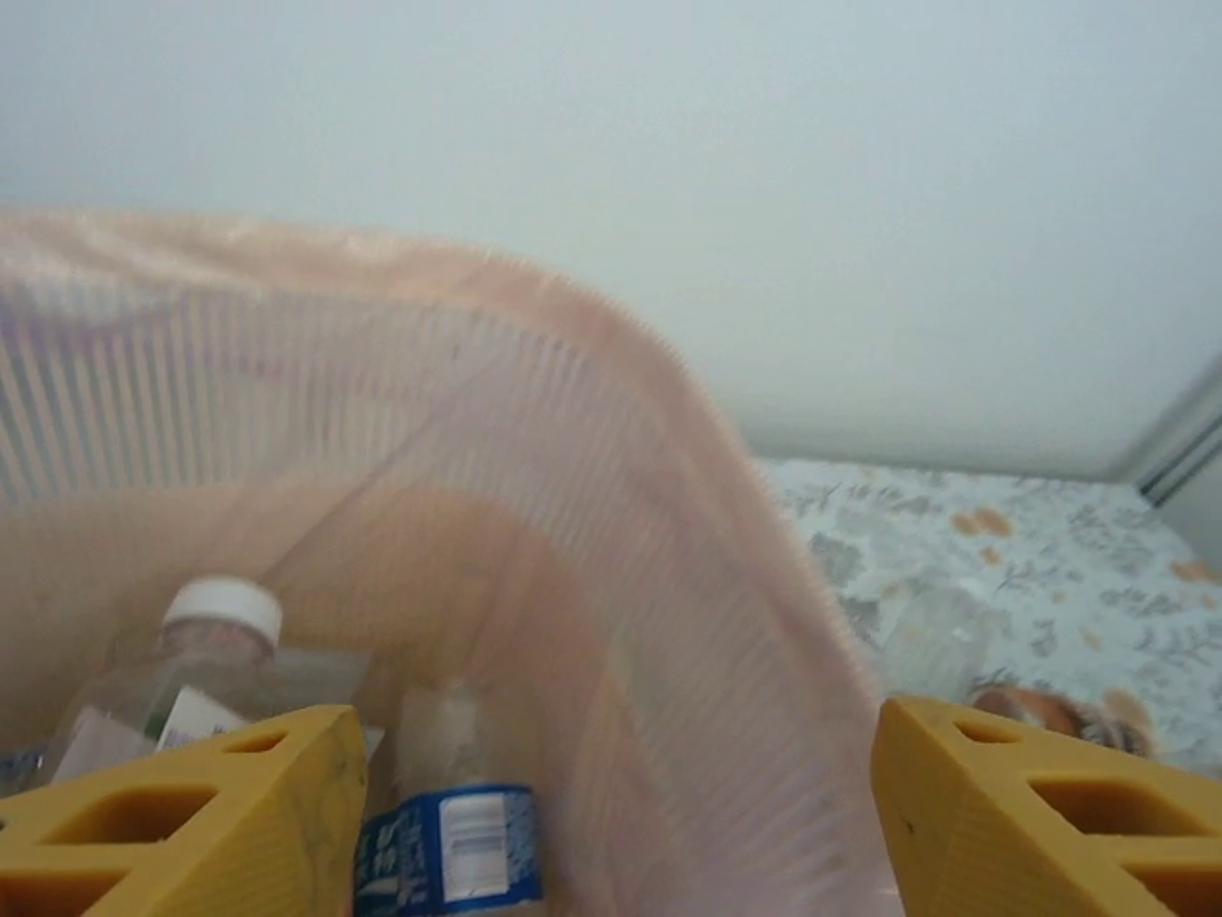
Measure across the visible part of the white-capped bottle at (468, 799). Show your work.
Physical span ≈ 5.5 cm
Edge pixels: (402, 802), (534, 798)
Apparent span = √((534 - 402)² + (802 - 798)²) = 132 px
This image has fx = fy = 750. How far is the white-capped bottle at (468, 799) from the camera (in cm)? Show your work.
Distance = focal length · physical span / apparent span = 750 · 5.5 / 132 = 31.2 cm
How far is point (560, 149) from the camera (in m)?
0.533
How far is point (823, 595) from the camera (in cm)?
18.1
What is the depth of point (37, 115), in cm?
46.0
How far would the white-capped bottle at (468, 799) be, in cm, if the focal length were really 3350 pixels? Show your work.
Distance = focal length · physical span / apparent span = 3350 · 5.5 / 132 = 139.6 cm
